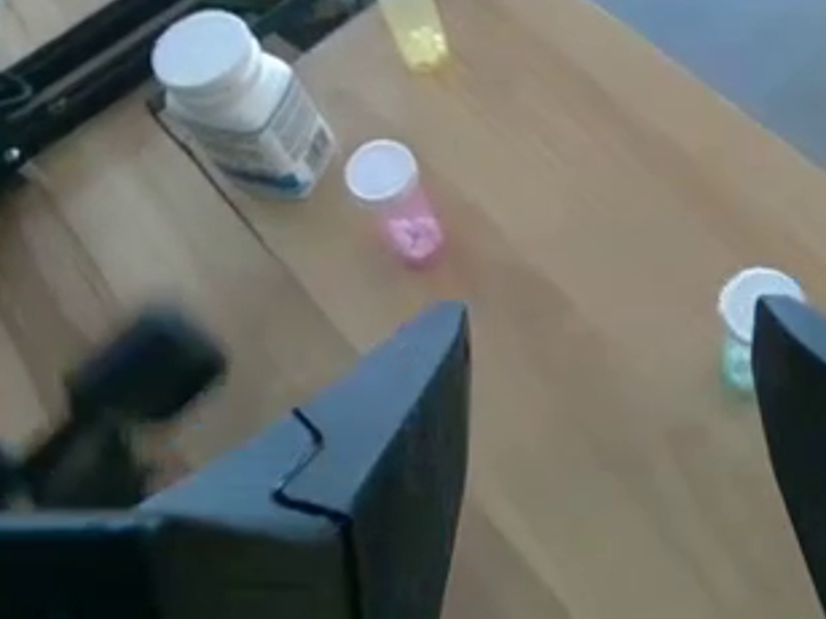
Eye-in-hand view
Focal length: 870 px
Does the small bottle seen at [242, 105] fit in 3 inches of space side to side? Answer yes or no. Yes
In the real world, how long is the small bottle seen at [242, 105]? No need to be exact. Reply in plain English. The maximum extent of the small bottle seen at [242, 105] is roughly 4 inches.
